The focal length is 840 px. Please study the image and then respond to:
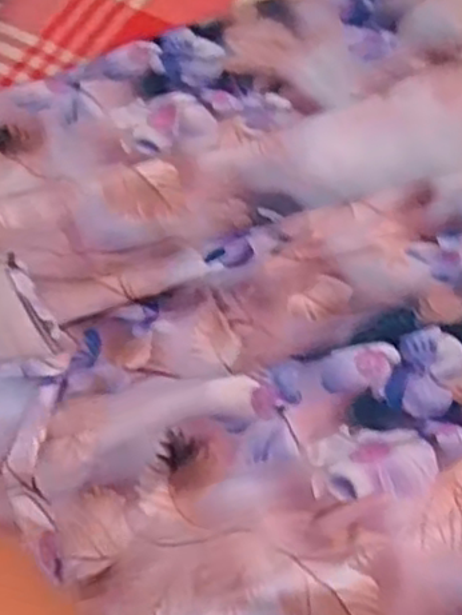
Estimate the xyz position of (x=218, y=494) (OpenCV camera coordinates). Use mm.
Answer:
(-6, 84, 378)

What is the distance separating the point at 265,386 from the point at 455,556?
11.4 centimetres

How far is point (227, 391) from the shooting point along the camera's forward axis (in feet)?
1.287

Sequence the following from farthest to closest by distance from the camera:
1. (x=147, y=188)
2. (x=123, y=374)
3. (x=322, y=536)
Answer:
(x=147, y=188), (x=123, y=374), (x=322, y=536)

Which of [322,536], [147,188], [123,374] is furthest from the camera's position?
[147,188]

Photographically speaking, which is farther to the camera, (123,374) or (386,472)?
(123,374)

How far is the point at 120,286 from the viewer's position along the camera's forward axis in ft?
1.389

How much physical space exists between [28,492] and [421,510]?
0.181 meters

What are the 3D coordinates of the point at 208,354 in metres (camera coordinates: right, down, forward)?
(-0.011, 0.024, 0.426)

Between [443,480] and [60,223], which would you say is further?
[60,223]

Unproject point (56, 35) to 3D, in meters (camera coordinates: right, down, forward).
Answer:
(-0.110, -0.173, 0.545)

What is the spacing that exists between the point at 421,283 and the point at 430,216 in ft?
0.135

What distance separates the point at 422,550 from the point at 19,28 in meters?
0.402

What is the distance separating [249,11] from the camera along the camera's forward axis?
1.818 ft

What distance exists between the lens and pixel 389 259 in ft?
1.491

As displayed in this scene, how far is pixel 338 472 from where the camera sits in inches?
14.87

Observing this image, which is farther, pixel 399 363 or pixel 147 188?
pixel 147 188

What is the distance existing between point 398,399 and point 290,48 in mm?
248

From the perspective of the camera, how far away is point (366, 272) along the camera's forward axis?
0.449 meters

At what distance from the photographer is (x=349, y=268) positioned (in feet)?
1.479

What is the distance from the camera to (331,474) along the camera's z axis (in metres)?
0.377

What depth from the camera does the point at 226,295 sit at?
441mm

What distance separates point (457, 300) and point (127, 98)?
230mm
